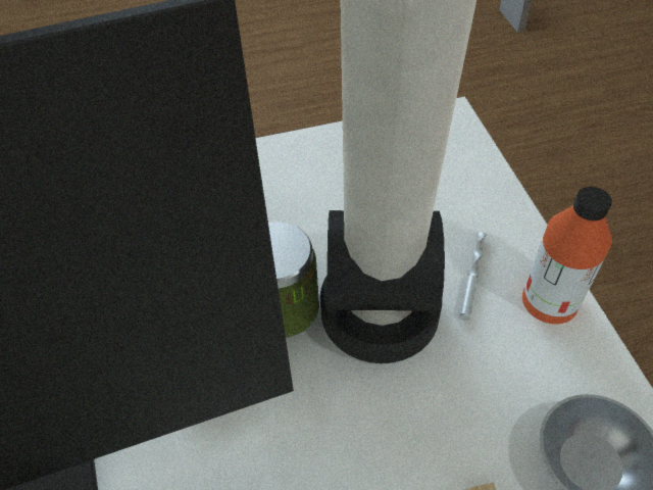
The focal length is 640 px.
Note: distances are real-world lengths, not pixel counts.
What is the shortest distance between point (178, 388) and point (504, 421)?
315 millimetres

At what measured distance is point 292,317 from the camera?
64.7 cm

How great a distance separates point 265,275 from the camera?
42.2 centimetres

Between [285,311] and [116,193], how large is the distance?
0.33 metres

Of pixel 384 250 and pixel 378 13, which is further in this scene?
pixel 384 250

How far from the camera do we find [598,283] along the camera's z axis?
1786 millimetres

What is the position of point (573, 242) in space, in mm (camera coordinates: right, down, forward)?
(227, -2, 589)

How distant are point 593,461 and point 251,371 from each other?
32.6cm

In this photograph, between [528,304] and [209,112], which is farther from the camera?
[528,304]

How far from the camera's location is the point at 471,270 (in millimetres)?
716

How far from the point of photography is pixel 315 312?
0.68 m

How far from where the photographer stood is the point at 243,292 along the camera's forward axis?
42.8 cm

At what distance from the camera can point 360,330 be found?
0.64m

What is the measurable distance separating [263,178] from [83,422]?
42.4cm

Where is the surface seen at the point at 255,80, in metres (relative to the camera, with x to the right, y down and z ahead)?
(-0.265, -0.616, 2.404)

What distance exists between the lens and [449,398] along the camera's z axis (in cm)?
63.0

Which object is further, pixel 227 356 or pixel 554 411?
pixel 554 411
